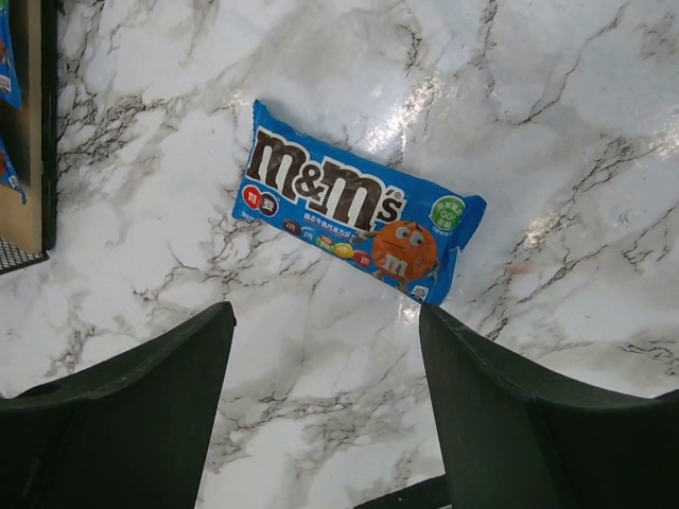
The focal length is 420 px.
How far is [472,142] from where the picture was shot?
19.1cm

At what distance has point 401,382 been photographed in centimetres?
24.9

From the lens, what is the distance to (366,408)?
265mm

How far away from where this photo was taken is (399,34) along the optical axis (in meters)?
0.186

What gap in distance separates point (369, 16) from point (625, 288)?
17.2cm

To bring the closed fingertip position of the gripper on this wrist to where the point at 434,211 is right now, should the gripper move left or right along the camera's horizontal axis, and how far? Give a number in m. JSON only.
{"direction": "right", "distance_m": 0.049}

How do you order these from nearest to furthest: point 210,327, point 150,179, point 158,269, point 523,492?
1. point 523,492
2. point 210,327
3. point 150,179
4. point 158,269

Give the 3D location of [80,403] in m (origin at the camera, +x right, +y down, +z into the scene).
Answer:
(-0.041, 0.022, 0.064)

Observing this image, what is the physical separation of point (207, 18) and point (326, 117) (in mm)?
81

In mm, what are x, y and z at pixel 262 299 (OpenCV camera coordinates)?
(-50, 25, 263)

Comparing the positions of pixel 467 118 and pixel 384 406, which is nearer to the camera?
pixel 467 118

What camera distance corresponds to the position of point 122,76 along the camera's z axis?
242mm

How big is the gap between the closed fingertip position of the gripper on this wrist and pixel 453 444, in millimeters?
62

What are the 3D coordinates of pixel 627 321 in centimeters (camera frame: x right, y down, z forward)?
(13.5, 3.0, 19.5)

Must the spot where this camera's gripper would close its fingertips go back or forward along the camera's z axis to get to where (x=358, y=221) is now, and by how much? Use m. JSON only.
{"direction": "forward", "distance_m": 0.053}

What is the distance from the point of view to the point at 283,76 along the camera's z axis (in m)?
0.210

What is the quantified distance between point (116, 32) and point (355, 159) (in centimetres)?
16.2

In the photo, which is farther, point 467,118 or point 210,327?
point 467,118

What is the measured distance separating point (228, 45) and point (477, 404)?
0.687ft

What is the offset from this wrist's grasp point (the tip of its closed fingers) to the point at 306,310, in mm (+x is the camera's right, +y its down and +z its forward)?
(-16, 12, 105)

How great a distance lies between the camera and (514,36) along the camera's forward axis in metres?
0.172

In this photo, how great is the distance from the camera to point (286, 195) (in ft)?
0.682

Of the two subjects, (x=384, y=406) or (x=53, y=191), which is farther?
(x=53, y=191)

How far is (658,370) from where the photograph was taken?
198 mm

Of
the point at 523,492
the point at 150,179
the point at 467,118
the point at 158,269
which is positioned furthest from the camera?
the point at 158,269

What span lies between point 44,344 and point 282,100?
0.315 metres

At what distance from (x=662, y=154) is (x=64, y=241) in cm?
36.7
